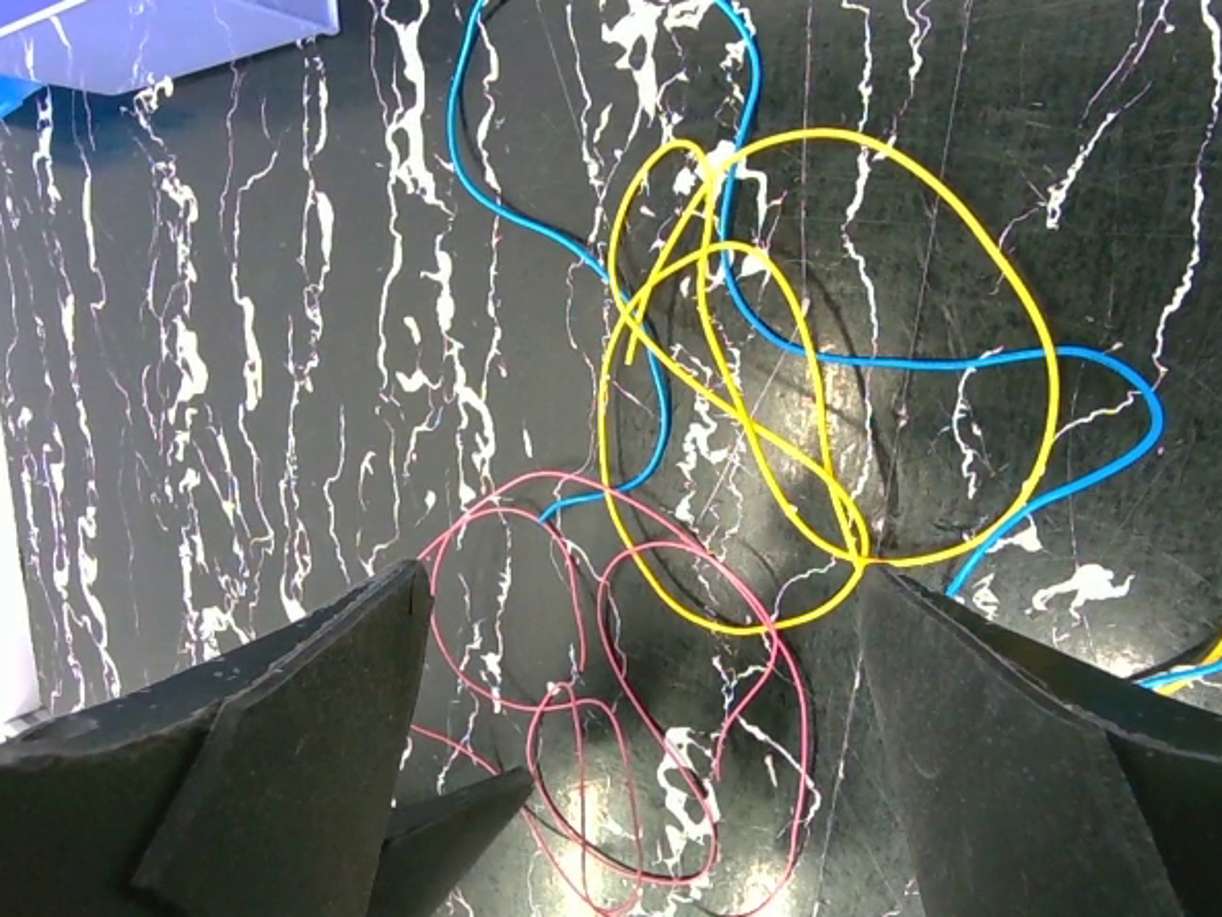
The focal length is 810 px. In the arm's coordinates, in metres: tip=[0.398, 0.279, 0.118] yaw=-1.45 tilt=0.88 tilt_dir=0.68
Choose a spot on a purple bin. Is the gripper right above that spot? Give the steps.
Purple bin: at (91, 31)
Going straight down, the gripper lands at: (838, 492)
Offset right in the picture ≈ -0.271 m
Offset up in the picture ≈ 0.161 m
Picture right, in the arm's axes = (cos(yaw), sin(yaw)) = (cos(-1.45), sin(-1.45)) = (0.121, -0.993)
Picture up, in the arm's axes = (-sin(yaw), cos(yaw)) = (0.993, 0.121)
Move = offset right × picture right + offset up × picture up = -0.271 × (0.121, -0.993) + 0.161 × (0.993, 0.121) = (0.127, 0.289) m
Goal = tip + move = (0.398, 0.279) + (0.127, 0.289) = (0.525, 0.568) m
Length of the move = √(0.127² + 0.289²) = 0.316 m
Lined up (within 0.02 m)? 0.316 ≥ 0.02, so no
